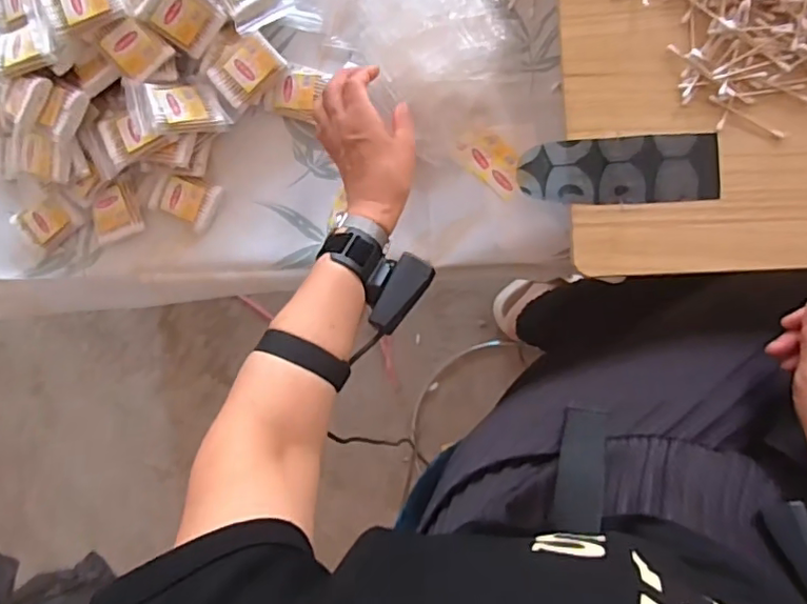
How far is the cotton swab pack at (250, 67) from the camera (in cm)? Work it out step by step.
Opposite edges: (219, 94), (270, 43)
Physical span: about 7.6 cm
Span in the image = sqrt((270 - 219)^2 + (94 - 43)^2) = 72 px
Focal length: about 590 px
Distance from the camera = focal length * physical span / span in the image = 590 * 7.6 / 72 = 62.3 cm
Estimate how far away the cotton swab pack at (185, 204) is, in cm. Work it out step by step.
Opposite edges: (151, 190), (215, 214)
Physical span: about 7.6 cm
Span in the image = sqrt((215 - 151)^2 + (214 - 190)^2) = 68 px
Distance from the camera = focal length * physical span / span in the image = 590 * 7.6 / 68 = 65.9 cm
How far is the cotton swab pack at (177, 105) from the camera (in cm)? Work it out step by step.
Opposite edges: (127, 107), (225, 112)
Physical span: about 10.1 cm
Span in the image = sqrt((225 - 127)^2 + (112 - 107)^2) = 98 px
Distance from the camera = focal length * physical span / span in the image = 590 * 10.1 / 98 = 60.8 cm
